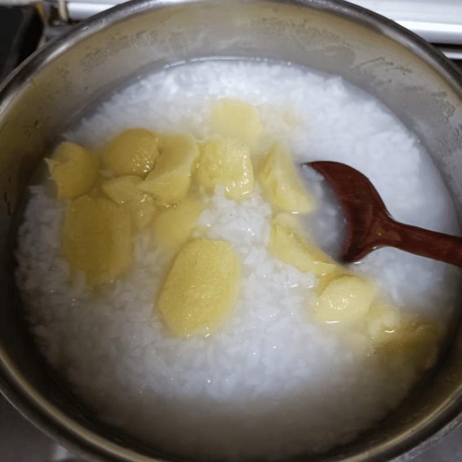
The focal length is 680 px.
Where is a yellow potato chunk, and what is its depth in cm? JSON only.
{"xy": [200, 287], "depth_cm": 29.0}
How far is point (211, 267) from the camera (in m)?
0.295
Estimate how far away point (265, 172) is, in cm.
32.6
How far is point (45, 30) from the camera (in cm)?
36.9
